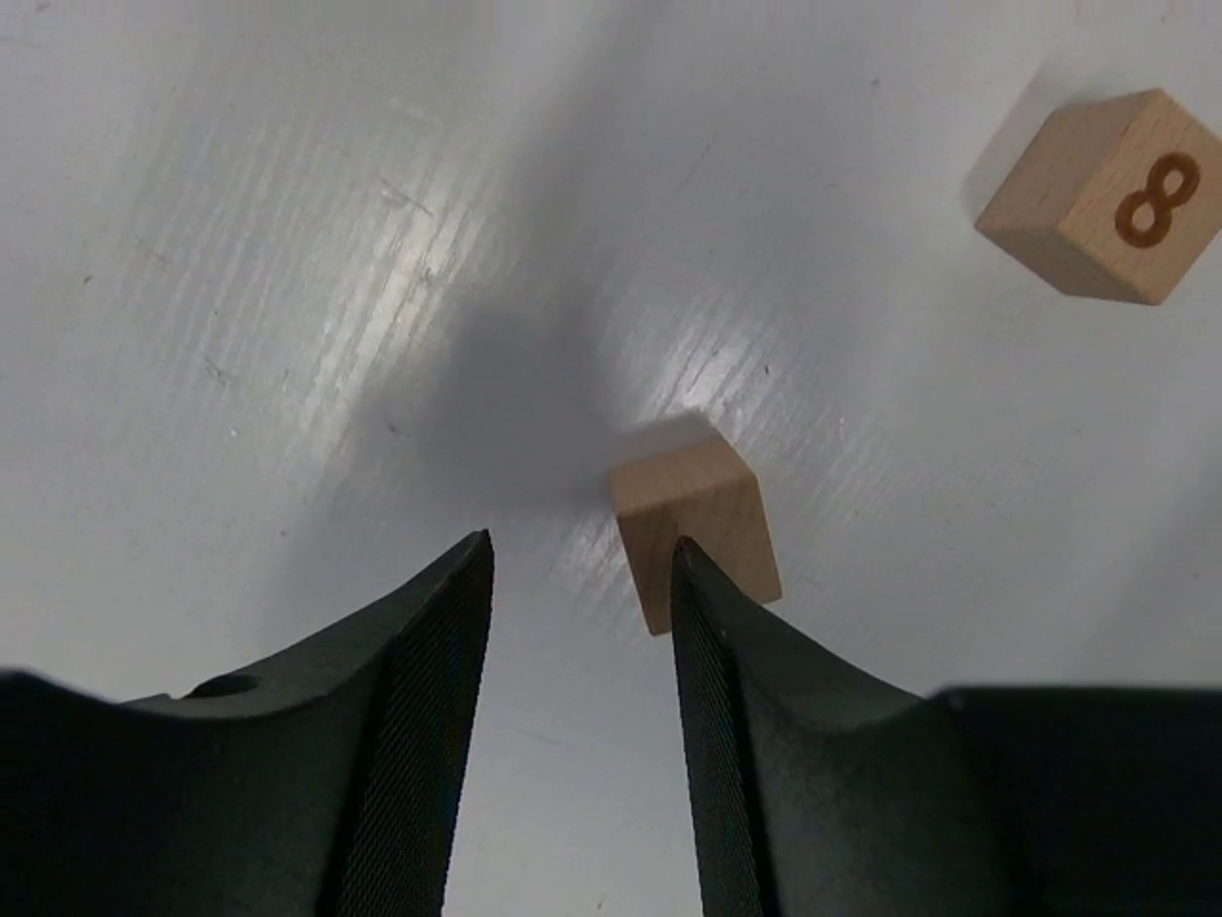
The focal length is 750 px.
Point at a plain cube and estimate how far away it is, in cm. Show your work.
Position in the image: (697, 491)
Opposite edges: (626, 554), (764, 514)
Size in pixels = sqrt((764 - 626)^2 + (554 - 514)^2) = 144 px
Actual size ≈ 2.9 cm
Distance from the camera = focal length * actual size / size in pixels = 750 * 2.9 / 144 = 15.1 cm
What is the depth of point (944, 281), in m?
0.17
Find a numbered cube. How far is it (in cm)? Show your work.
Position in the image: (1110, 205)
Opposite edges: (1037, 137), (1199, 254)
Size in pixels = sqrt((1199 - 1037)^2 + (254 - 137)^2) = 200 px
Actual size ≈ 4.0 cm
Distance from the camera = focal length * actual size / size in pixels = 750 * 4.0 / 200 = 15.0 cm
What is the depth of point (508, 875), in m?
0.21
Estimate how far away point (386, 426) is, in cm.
17.1
